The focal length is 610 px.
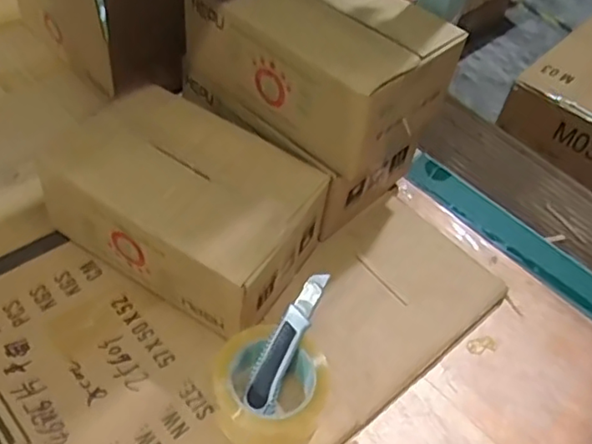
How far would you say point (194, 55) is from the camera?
2.431ft

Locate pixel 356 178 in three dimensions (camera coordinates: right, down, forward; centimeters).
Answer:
(6.4, -4.7, 65.4)

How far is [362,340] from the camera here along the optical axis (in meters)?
0.66

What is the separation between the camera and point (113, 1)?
2.453ft

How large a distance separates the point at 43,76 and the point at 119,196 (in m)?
0.37

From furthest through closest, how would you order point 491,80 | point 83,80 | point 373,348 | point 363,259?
point 491,80 > point 83,80 > point 363,259 > point 373,348

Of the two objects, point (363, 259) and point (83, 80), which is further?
point (83, 80)

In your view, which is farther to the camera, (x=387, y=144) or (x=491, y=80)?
(x=491, y=80)

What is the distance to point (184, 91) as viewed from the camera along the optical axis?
0.81 meters

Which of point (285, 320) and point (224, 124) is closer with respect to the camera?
point (285, 320)

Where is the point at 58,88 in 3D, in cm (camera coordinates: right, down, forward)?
(-33.0, -18.6, 85.2)

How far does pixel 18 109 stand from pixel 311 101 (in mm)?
438

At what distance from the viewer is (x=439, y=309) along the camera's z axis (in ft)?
2.30

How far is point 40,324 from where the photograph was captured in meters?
0.63

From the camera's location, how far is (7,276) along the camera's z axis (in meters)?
0.67

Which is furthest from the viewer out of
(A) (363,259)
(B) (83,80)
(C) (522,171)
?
(C) (522,171)

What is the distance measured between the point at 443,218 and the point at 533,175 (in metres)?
0.29

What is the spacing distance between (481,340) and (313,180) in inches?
10.44

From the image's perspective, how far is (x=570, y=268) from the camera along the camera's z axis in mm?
788

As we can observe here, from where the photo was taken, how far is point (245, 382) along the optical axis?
0.59 metres

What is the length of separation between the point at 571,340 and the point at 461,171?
40.5cm

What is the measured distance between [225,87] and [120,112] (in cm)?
12.6

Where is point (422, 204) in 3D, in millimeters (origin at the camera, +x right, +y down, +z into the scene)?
(168, -23, 816)
